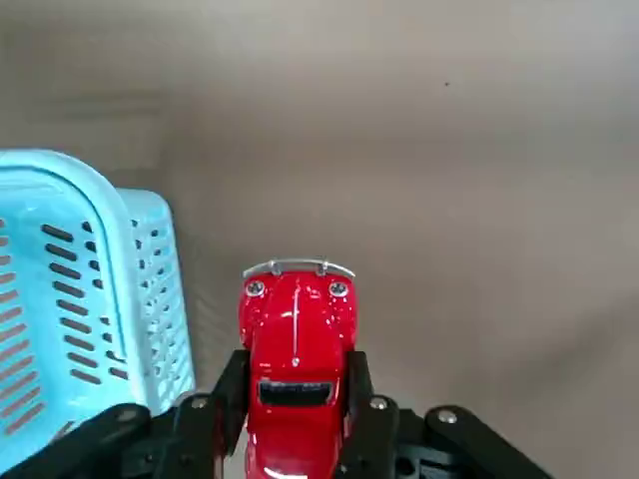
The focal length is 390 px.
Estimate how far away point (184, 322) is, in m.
0.440
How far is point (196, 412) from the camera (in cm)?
10.3
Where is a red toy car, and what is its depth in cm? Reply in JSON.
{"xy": [294, 344], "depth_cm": 12.9}
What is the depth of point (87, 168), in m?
0.252
